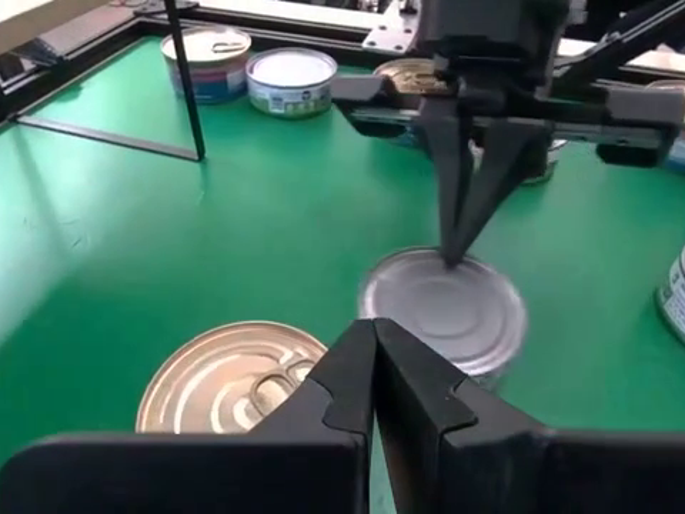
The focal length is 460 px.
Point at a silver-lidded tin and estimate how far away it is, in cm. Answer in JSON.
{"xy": [455, 306], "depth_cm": 25.0}
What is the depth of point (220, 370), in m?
0.200
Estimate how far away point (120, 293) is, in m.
0.279
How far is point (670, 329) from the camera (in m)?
0.269
